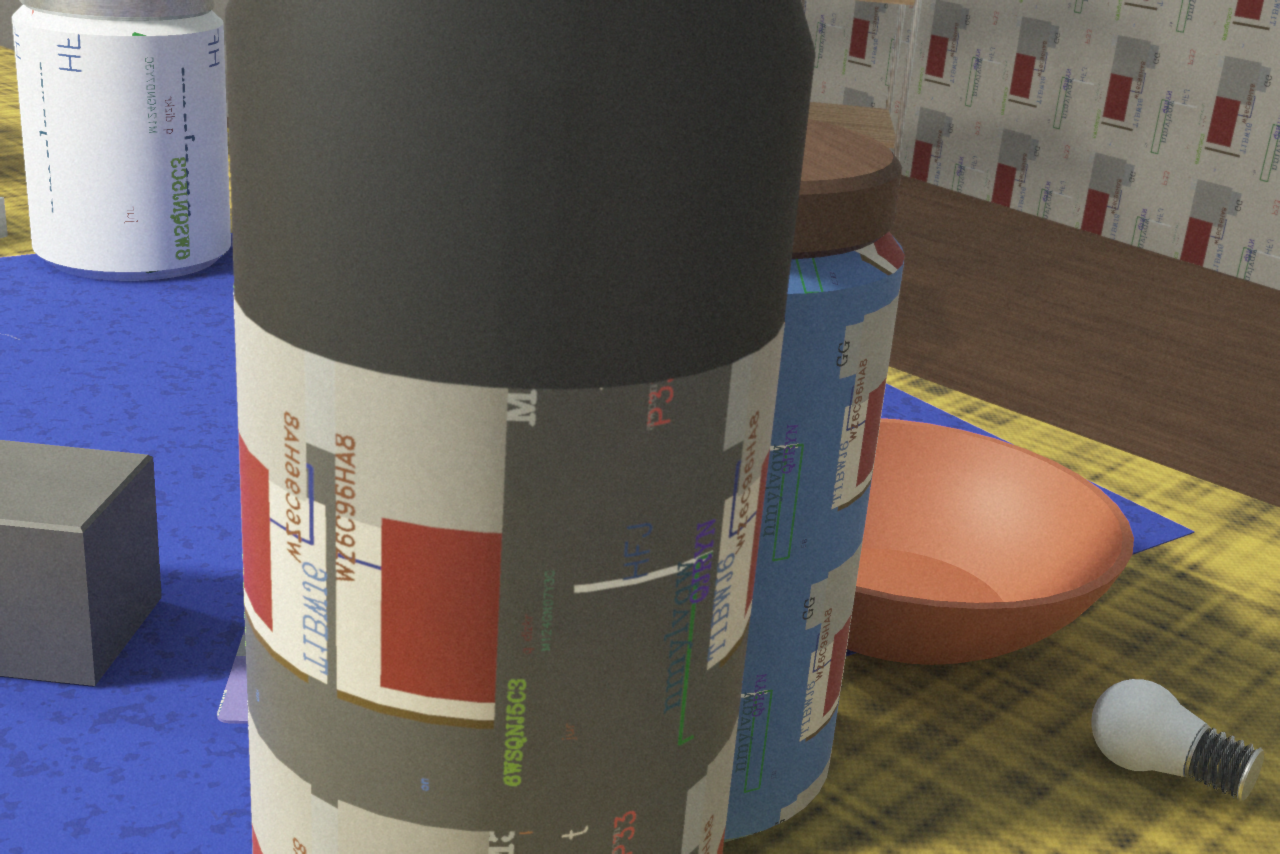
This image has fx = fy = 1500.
[request] Would you say the bulb seen at (1170,739) lies more than 200 millimeters from where the camera is? Yes or no?
[reply] yes
[request] Work out how far the surface at (130,263) is from the camera's viewpoint.
[reply] Approximately 649 millimeters.
[request] the depth at the surface at (1189,770)?
[reply] 360 millimeters.
[request] What's the range from the camera to the surface at (309,795)?
[reply] 208 millimeters or so.
[request] Looking at this photo, what's the depth of the surface at (901,26)?
[reply] That's 2419 millimeters.
[request] Which object lies further away from the lens, the surface at (1154,770) or the surface at (528,129)?
[reply] The surface at (1154,770) is the farther one.
[request] Now find how far the surface at (1154,770) is from the bulb seen at (1170,739).
[reply] I'd say 12 millimeters.
